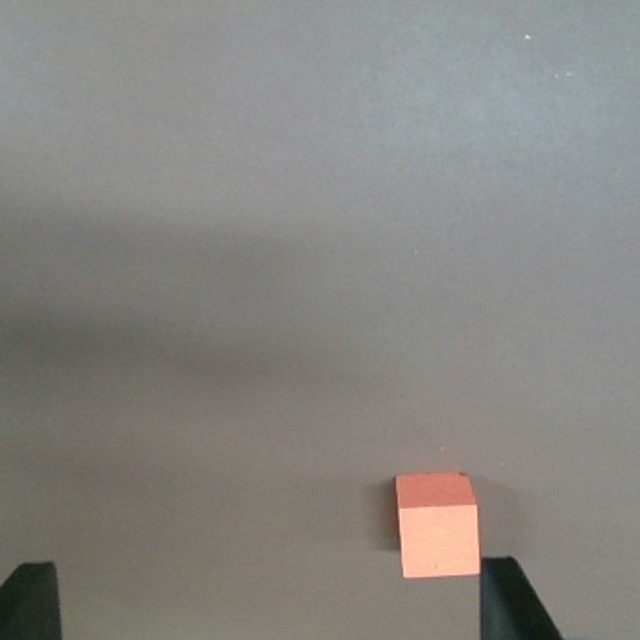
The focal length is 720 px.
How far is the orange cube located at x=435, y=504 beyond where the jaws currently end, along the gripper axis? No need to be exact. 38 cm
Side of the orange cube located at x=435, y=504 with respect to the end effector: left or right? Right
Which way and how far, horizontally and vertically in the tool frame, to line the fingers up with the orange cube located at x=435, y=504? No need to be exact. 10 cm to the right and 14 cm down
